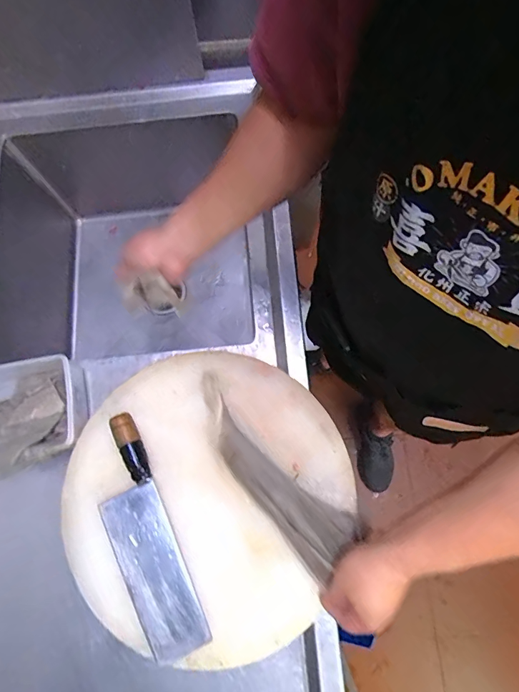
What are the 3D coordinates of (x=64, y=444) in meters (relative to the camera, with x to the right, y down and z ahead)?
(-0.264, 0.133, 0.538)

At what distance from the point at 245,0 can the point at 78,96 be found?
0.39 meters

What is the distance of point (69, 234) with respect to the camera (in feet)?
3.49

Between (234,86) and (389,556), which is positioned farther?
(234,86)

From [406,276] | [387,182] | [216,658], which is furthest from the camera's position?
[216,658]

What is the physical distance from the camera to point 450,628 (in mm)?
1259

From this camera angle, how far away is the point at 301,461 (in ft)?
1.76

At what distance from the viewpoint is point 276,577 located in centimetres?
51.8

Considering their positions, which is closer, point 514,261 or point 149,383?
point 514,261

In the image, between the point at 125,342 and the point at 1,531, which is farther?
the point at 125,342

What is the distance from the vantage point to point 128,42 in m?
0.75

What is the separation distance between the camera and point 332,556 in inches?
17.96

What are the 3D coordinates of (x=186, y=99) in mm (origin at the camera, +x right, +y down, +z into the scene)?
(-139, -466, 752)

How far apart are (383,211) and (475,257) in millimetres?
73

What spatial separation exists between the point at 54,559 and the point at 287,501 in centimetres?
35.7

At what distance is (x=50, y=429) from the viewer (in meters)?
0.56

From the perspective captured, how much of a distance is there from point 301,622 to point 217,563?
12.4 centimetres

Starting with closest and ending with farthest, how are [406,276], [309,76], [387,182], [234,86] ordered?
[387,182] → [406,276] → [309,76] → [234,86]

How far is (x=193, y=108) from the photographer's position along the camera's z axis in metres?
0.76

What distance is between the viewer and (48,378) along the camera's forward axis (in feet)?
2.01

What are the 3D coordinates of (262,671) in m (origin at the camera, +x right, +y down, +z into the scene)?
(0.003, 0.433, 0.528)

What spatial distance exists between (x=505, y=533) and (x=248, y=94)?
0.82 m

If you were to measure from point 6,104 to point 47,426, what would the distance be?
616mm
